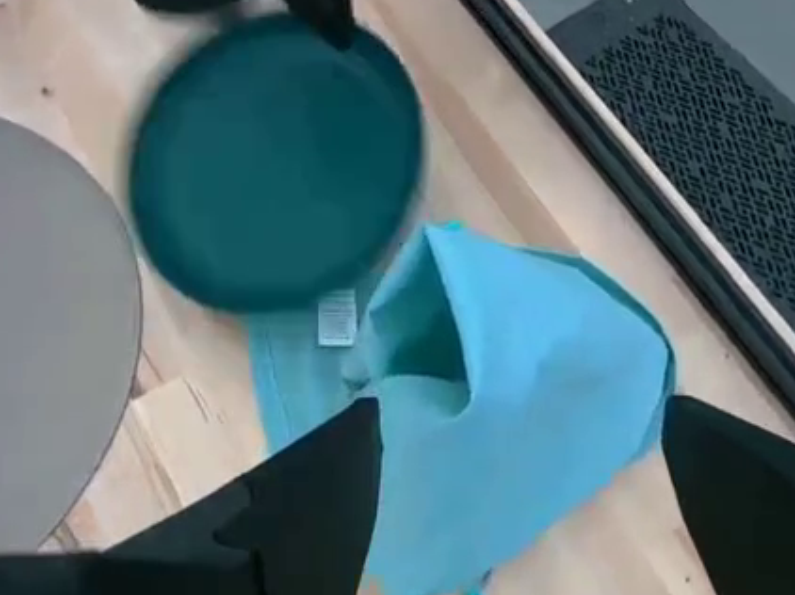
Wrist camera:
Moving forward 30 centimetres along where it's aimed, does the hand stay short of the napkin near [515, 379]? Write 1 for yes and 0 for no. 0
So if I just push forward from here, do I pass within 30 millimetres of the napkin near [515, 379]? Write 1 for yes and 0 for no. 0
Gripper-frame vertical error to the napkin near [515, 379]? down 5.1 centimetres
